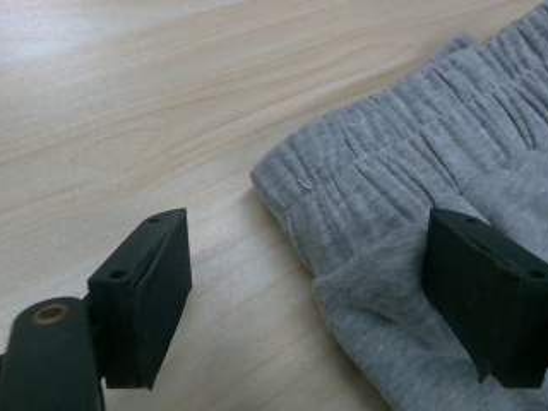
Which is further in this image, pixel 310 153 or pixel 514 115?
pixel 514 115

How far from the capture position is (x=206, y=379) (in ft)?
0.376

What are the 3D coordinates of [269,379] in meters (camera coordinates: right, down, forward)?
(-0.001, 0.055, 0.118)

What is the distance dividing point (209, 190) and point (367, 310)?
70mm

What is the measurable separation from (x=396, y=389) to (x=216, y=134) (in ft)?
0.349

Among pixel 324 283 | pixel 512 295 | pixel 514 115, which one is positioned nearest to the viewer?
pixel 512 295

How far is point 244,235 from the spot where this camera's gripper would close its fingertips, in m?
0.030

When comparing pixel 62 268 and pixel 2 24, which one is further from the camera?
pixel 2 24

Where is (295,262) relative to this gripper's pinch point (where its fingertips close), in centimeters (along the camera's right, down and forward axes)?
(-0.3, 1.3, 2.0)

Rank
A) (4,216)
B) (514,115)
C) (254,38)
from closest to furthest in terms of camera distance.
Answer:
(4,216)
(514,115)
(254,38)

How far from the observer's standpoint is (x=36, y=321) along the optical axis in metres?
0.062

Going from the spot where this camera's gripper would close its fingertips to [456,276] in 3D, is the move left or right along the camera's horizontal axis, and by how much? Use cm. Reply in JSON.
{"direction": "right", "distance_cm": 2.9}

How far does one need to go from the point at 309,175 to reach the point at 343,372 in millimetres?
67

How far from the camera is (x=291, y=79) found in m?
0.164

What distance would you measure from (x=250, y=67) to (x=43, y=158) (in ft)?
0.293

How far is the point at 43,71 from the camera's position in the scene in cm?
14.3

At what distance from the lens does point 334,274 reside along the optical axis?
0.100m

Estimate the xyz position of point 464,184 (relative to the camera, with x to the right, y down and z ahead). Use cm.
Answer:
(6.4, -0.7, 12.3)

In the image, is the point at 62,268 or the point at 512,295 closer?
the point at 512,295

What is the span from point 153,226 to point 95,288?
0.92 inches

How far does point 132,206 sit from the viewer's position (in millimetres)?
130

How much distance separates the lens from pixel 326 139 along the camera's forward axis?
0.377 feet

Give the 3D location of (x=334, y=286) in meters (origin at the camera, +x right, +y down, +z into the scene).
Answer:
(0.016, 0.022, 0.100)

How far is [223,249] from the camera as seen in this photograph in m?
0.130

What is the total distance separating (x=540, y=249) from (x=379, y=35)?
0.406ft

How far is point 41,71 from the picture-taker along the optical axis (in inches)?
5.64

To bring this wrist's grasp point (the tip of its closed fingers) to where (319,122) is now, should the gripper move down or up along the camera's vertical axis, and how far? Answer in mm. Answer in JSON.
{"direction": "up", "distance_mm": 34}
